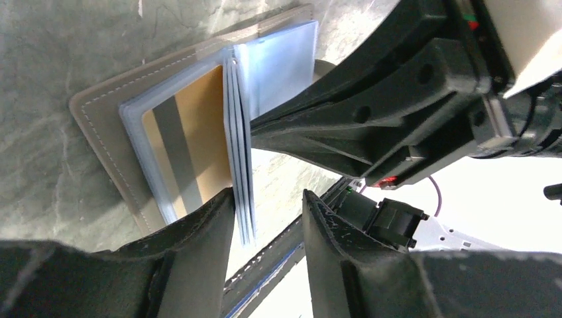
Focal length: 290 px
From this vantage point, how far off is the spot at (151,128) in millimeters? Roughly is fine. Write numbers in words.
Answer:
One hundred twenty-five millimetres
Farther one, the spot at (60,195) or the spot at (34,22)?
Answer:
The spot at (60,195)
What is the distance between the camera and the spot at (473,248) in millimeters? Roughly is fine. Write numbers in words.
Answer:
Three hundred ninety-four millimetres
